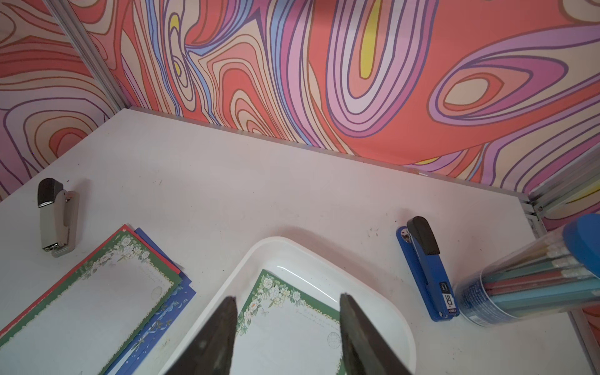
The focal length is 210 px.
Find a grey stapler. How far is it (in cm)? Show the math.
Position in the image: (57, 217)
Edge pixels: (54, 179), (61, 254)
Apparent span = sqrt((61 - 54)^2 + (254 - 179)^2) = 75 px
Actual span: about 14.7 cm
Distance = focal length * actual span / apparent span = 210 * 14.7 / 75 = 41.2 cm
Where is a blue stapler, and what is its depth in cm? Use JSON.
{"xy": [428, 269], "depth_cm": 34.9}
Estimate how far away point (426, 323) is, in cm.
33.7
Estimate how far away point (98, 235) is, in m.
0.420
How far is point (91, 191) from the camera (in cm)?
48.4
